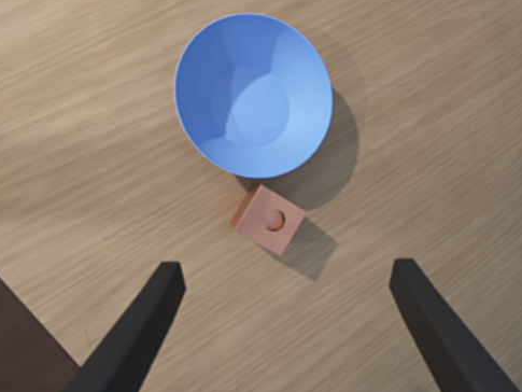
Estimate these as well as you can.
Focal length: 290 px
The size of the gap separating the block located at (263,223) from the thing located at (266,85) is 7 mm.
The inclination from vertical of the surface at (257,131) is 90 deg.
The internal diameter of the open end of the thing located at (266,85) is 165 mm.
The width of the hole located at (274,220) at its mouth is 25 mm.
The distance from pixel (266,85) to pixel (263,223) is 169 mm.
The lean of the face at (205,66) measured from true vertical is 39 deg.
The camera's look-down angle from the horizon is 79 deg.
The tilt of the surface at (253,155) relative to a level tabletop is 48 deg.
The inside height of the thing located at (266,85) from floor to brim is 49 mm.
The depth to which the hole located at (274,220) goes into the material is 14 mm.
